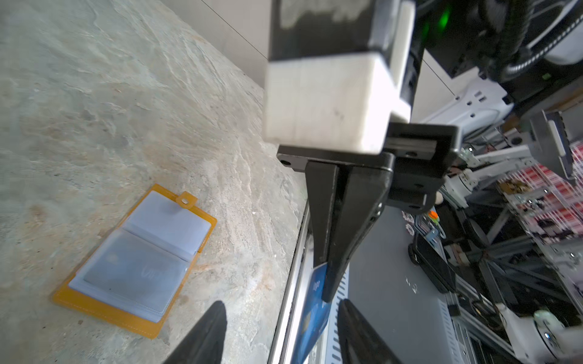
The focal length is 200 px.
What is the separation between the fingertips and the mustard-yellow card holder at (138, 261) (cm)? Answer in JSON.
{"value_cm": 23.0}
